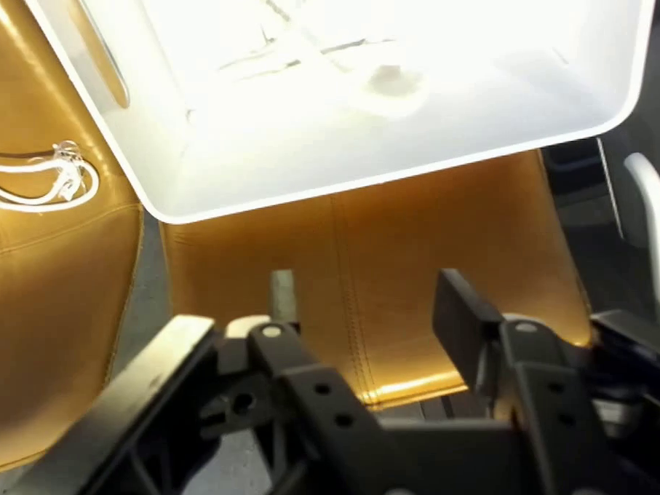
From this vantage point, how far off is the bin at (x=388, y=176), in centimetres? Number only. 43.8
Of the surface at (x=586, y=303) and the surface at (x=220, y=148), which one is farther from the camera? surface at (x=220, y=148)
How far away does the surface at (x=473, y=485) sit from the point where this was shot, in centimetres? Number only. 8.4
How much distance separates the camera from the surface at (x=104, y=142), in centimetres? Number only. 56.3
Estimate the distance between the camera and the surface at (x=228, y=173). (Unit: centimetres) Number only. 48.7
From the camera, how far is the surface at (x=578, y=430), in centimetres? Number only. 8.7
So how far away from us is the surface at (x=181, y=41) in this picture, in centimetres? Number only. 50.4
